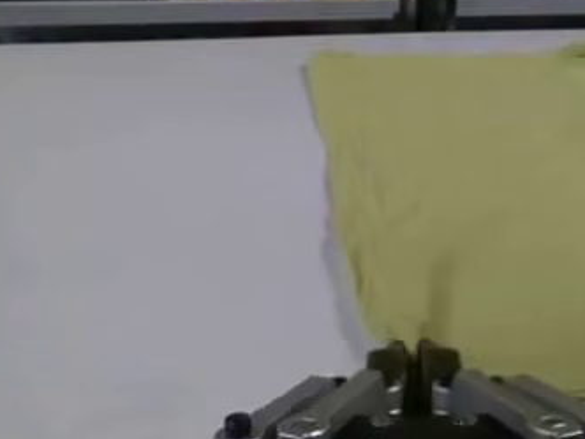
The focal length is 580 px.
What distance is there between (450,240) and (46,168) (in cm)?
26.1

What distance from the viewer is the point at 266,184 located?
14.39 inches

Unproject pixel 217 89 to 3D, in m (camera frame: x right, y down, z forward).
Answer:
(-0.060, -0.109, 0.502)

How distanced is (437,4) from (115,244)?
0.87 m

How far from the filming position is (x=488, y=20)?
1.20m

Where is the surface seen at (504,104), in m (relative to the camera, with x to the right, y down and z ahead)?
(0.168, -0.091, 0.442)

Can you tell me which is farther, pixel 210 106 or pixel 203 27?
pixel 203 27

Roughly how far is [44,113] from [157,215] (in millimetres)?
188

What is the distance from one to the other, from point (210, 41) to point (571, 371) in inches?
19.51

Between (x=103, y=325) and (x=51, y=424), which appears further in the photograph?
(x=103, y=325)

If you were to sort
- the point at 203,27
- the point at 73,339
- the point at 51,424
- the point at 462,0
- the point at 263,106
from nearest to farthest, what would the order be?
the point at 51,424 < the point at 73,339 < the point at 263,106 < the point at 462,0 < the point at 203,27

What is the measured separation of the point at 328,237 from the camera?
1.031 feet

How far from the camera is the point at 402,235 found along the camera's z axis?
11.78 inches

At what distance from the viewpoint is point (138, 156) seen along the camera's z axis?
1.326 ft

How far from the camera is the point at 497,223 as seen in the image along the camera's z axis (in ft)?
0.99

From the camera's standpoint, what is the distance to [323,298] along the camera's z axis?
0.895 ft

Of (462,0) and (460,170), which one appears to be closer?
(460,170)

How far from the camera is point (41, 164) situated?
400 millimetres

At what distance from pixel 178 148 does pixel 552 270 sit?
0.850ft

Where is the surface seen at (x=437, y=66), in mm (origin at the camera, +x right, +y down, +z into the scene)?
(133, -139, 515)

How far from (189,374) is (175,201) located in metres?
0.14

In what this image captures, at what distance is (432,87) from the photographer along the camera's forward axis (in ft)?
1.55

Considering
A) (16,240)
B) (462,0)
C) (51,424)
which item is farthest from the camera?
(462,0)
